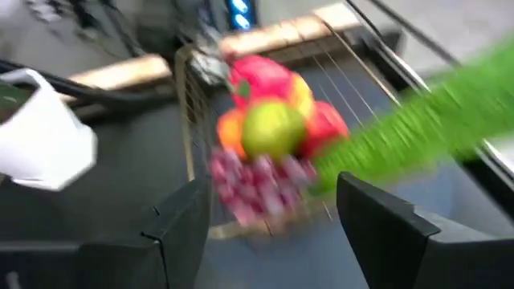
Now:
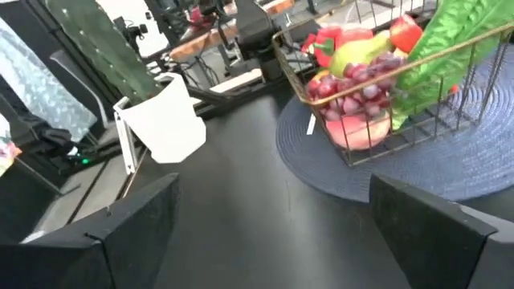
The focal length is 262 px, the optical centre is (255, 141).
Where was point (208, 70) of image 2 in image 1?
[116, 10]
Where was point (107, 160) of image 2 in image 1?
out of view
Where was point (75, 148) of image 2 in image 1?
out of view
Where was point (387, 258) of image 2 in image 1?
out of view
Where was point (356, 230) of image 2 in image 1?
out of view
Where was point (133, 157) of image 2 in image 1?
out of view
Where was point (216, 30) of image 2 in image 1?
out of view
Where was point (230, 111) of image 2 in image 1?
[129, 118]
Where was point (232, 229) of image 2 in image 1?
out of view
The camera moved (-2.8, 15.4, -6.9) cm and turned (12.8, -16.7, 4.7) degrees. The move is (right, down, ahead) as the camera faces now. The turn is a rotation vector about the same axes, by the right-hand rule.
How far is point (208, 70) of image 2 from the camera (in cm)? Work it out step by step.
In image 1: (116, 10)
Lens distortion: small
Corrected for the turn = (116, 10) rotated by (-12.8, 16.7, -4.7) degrees = (203, 93)
Parallax in y = 93 − 70 = 23 px
Pixels from centre = 93 − 141 = -48 px
Depth = (focal length × move down − pixels from centre × move ahead) / parallax = (262 × 15.4 − (-48) × (-6.9)) / 23 = (4034.8 − 331.2) / 23 = 3703.6 / 23 = 161.0 cm
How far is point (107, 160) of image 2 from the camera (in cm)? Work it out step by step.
In image 1: out of view, so can't triangulate
Depth ≈ 68.2 cm
